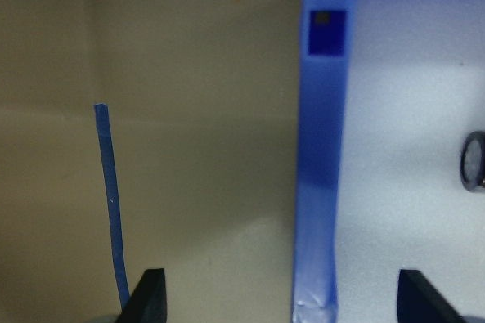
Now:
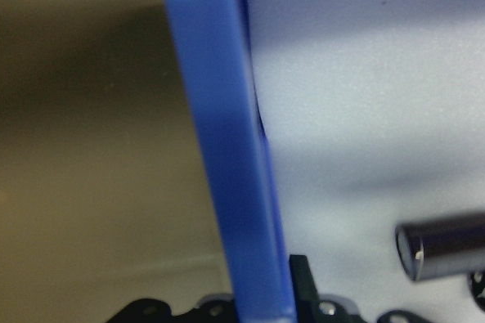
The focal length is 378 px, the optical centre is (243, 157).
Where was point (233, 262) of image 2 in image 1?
moved
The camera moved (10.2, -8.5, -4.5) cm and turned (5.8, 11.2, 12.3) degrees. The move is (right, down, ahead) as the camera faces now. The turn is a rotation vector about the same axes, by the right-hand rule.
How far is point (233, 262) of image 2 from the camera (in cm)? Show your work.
Match in image 1: it moved, so can't triangulate
Depth ≈ 9.3 cm
